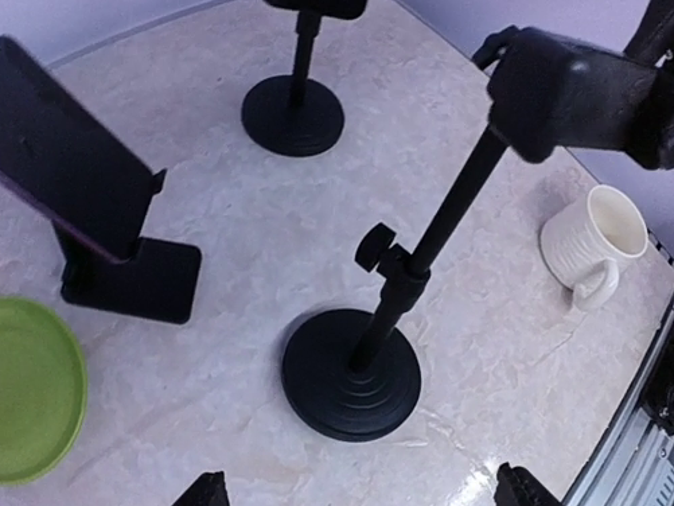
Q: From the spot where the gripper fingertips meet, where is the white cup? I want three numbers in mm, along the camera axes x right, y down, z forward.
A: (235, -71, 343)
